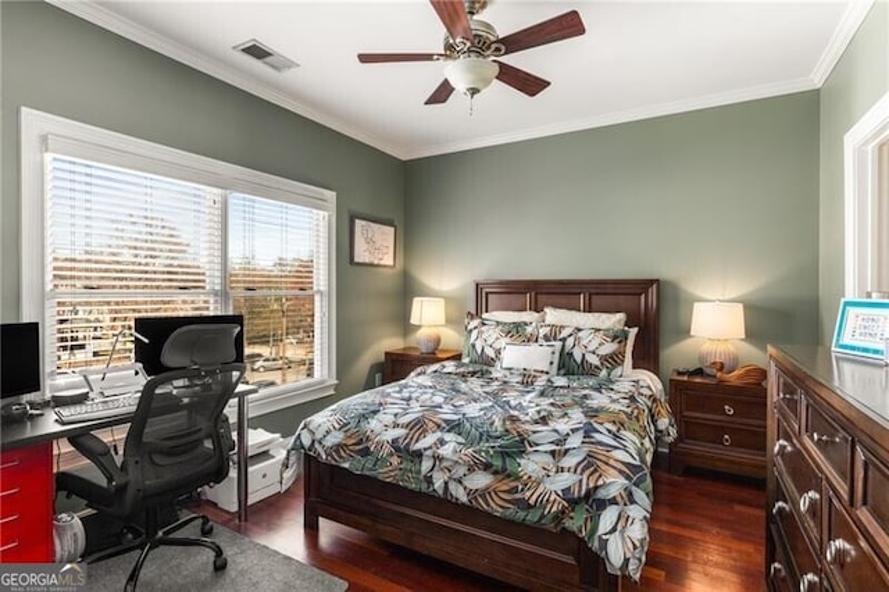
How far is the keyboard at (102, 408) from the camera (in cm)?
205.5
